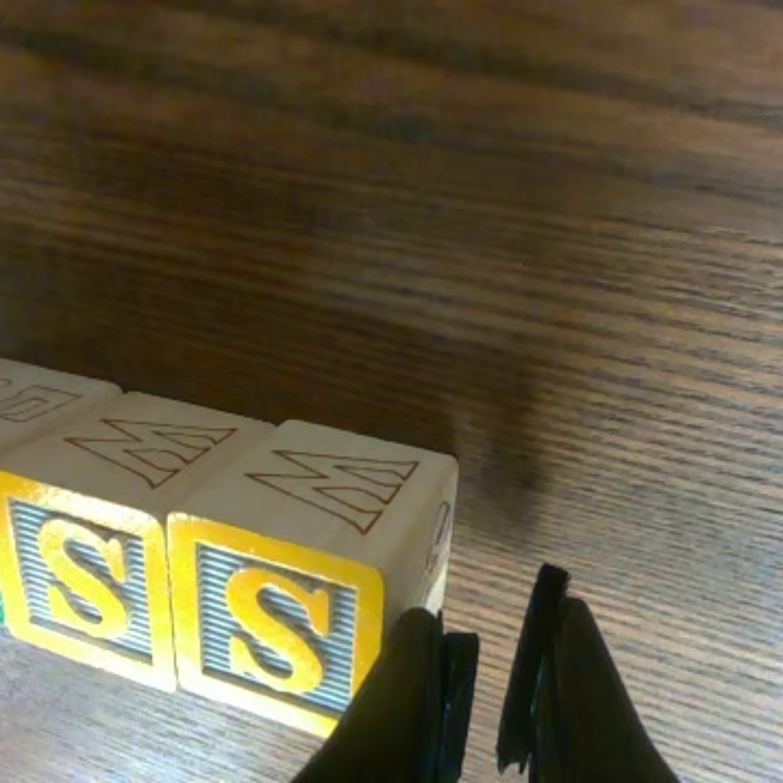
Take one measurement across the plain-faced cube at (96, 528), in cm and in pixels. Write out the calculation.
Physical span ≈ 4.1 cm
Edges: (51, 648), (147, 396)
Apparent span = √((147 - 51)² + (648 - 396)²) = 270 px
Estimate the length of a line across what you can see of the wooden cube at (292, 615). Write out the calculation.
Physical span ≈ 4.1 cm
Edges: (269, 715), (335, 432)
Apparent span = √((335 - 269)² + (715 - 432)²) = 291 px
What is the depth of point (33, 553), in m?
0.10
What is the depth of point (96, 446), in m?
0.10
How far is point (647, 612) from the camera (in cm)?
10.8
